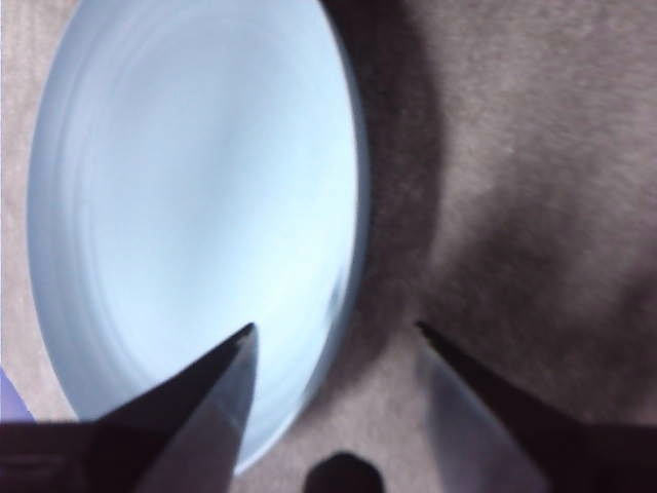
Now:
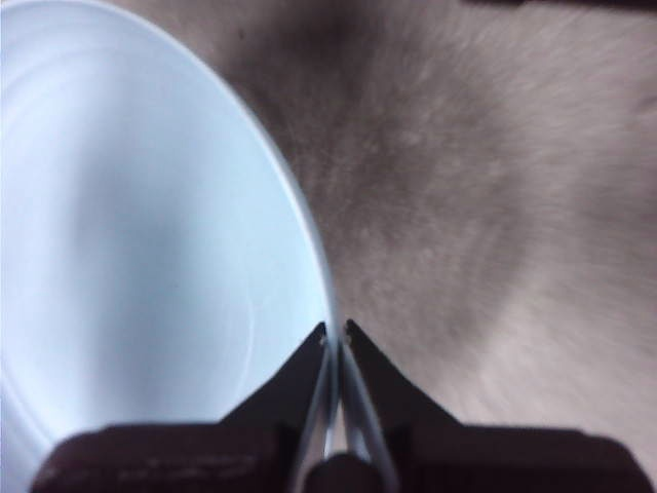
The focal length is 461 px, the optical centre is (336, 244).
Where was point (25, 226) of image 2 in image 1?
out of view
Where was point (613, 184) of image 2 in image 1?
out of view
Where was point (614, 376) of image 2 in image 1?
out of view
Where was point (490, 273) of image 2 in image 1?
hidden
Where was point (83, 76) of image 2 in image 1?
out of view
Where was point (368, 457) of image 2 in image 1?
on the gripper
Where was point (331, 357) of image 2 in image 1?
on the gripper
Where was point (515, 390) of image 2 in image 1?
out of view
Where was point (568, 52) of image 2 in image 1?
out of view
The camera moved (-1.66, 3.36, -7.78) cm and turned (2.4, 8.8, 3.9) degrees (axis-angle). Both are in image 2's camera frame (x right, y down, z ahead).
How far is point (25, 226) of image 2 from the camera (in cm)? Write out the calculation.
Same point in image 1: out of view, so can't triangulate
Estimated depth ≈ 20.3 cm
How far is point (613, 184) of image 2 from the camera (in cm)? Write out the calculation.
Same point in image 1: out of view, so can't triangulate
Estimated depth ≈ 17.2 cm
